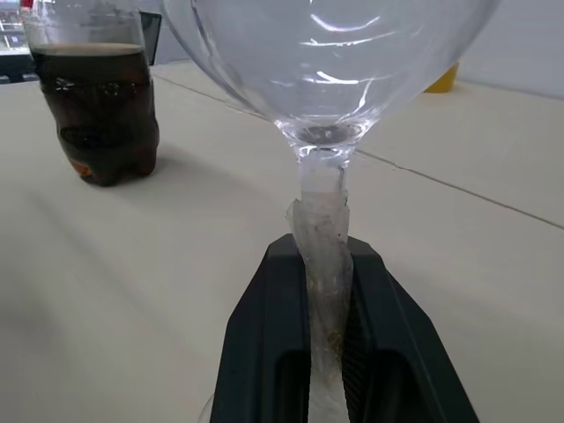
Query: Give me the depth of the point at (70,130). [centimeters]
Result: 21.5
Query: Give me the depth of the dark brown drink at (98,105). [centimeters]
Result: 21.3
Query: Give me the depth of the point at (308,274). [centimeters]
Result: 7.3
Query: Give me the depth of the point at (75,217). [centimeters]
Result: 21.1
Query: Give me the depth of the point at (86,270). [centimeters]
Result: 16.8
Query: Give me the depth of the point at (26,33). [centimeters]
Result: 20.2
